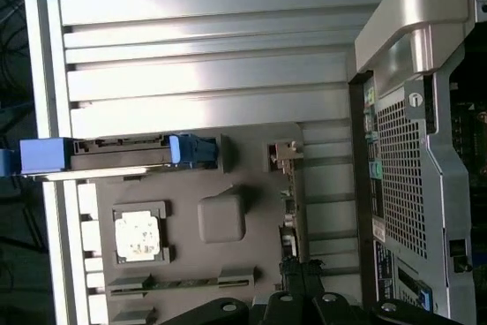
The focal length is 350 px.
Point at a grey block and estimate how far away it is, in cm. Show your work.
Pixel: (221, 211)
Endpoints: (220, 193), (223, 242)
Span in the image = √((223 - 220)² + (242 - 193)²) = 49 px
True span ≈ 3.1 cm
Depth = focal length · true span / span in the image = 350 · 3.1 / 49 = 22.1 cm
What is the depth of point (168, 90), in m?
0.37
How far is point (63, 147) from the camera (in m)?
0.21
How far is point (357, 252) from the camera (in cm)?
37.4
